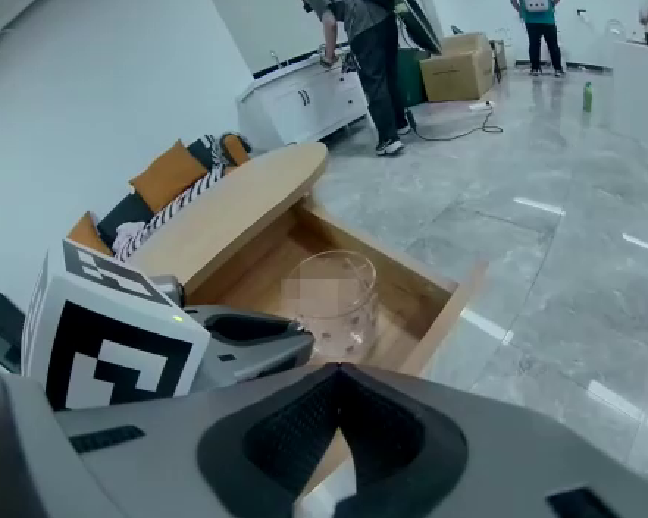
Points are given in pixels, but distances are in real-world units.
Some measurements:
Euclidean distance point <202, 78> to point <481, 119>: 2.22 metres
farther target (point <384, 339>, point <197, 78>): point <197, 78>
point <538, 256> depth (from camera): 0.47 metres
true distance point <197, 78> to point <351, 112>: 1.36 metres
